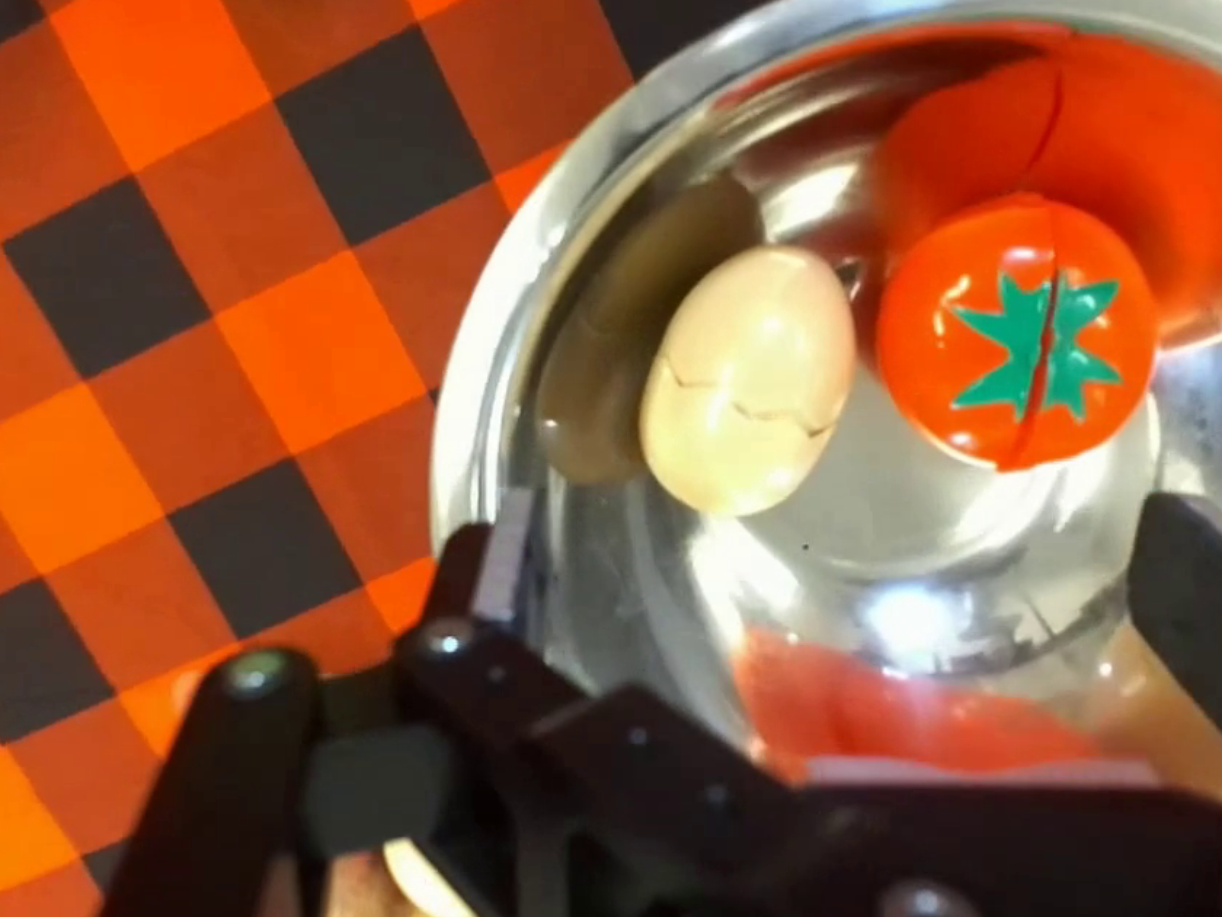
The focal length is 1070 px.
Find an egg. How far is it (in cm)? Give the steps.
Pixel: (754, 364)
Endpoints: (697, 510), (802, 249)
Apparent span = √((802 - 697)² + (510 - 249)²) = 281 px
True span ≈ 6.1 cm
Distance = focal length × true span / apparent span = 1070 × 6.1 / 281 = 23.2 cm
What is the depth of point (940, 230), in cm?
22.3
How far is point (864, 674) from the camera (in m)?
0.259
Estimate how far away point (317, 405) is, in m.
0.277
